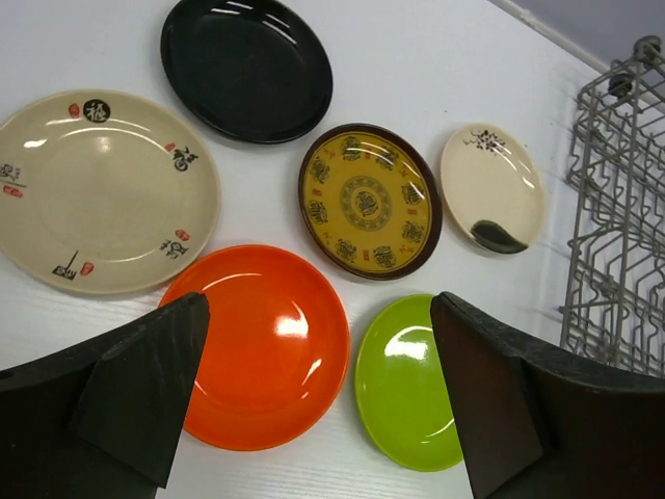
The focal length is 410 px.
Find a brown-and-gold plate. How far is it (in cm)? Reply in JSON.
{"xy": [369, 200], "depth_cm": 38.2}
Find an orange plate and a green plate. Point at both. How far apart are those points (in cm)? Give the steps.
Orange plate: pixel (265, 348), depth ≈ 31.5 cm
Green plate: pixel (405, 385), depth ≈ 35.7 cm
Offset across the image ≈ 12.3 cm
Depth offset = 35.7 - 31.5 = 4.2 cm
Total distance = √(offset across the image² + depth offset²) = √(12.3² + 4.2²) = 13.0 cm
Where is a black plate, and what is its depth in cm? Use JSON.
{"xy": [247, 64], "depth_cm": 35.4}
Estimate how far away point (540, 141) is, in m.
0.511
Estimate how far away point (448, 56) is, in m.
0.473
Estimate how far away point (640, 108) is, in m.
0.609
